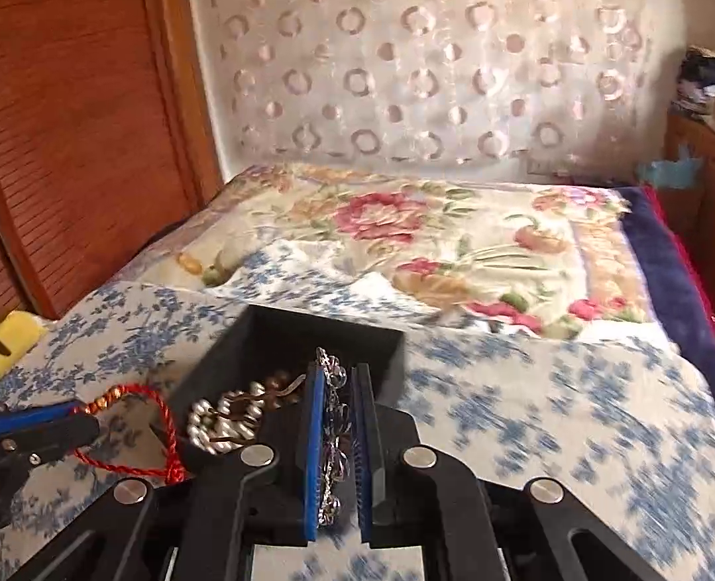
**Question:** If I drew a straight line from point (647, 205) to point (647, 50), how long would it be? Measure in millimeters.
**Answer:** 1014 mm

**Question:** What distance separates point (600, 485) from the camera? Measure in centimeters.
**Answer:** 21.2 cm

